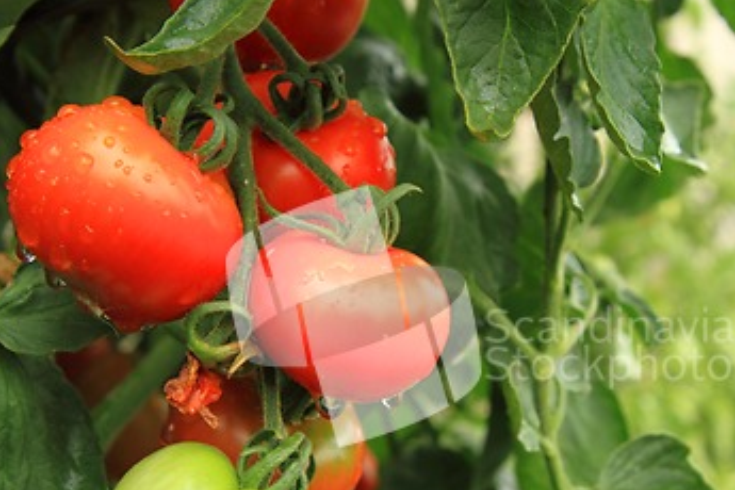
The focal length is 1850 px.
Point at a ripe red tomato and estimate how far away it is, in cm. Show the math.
Position in the image: (122, 214)
Endpoints: (26, 133), (211, 295)
Span in pixels = sqrt((211 - 26)^2 + (295 - 133)^2) = 246 px
Real span: about 7.3 cm
Depth = focal length * real span / span in pixels = 1850 * 7.3 / 246 = 54.9 cm
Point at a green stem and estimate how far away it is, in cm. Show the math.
Position in the image: (278, 128)
Endpoints: (224, 75), (339, 192)
Span in pixels = sqrt((339 - 224)^2 + (192 - 75)^2) = 164 px
Real span: about 5.2 cm
Depth = focal length * real span / span in pixels = 1850 * 5.2 / 164 = 58.7 cm
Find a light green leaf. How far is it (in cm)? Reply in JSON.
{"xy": [625, 75], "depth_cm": 59.6}
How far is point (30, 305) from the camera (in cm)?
60.3
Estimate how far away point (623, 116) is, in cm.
58.7
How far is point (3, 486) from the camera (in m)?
0.596
